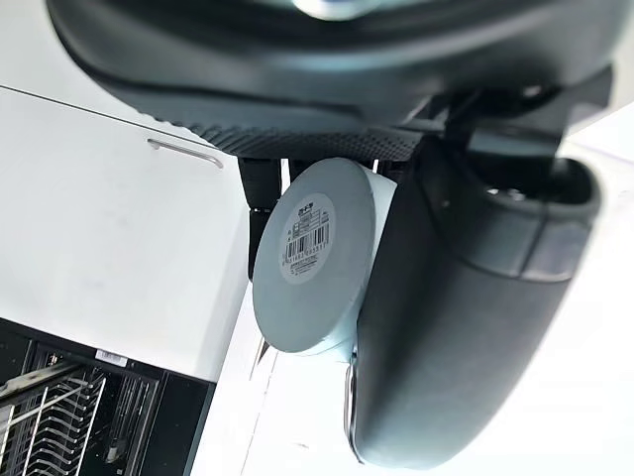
Is the camera more than 90 cm away from the surface at x=125, y=110?
Nope

depth of the surface at x=321, y=291
Use centimetres.
7.8 cm.

Looking at this photo, what's the depth of the surface at x=33, y=58 in centimetres?
I'd estimate 55.9 cm.

Tell me the distance from the camera to the surface at x=230, y=140. Use centimetres.
It's roughly 9.6 cm from the lens.

Camera-to-surface at x=85, y=363 range in centimetres?
Maybe 54.1 cm.

Guess how far the surface at x=371, y=416 is from the lens. Use centimetres.
Roughly 6.3 cm from the viewpoint.

Given 10 cm, is the surface at x=192, y=109 nearer the camera than that?
Yep

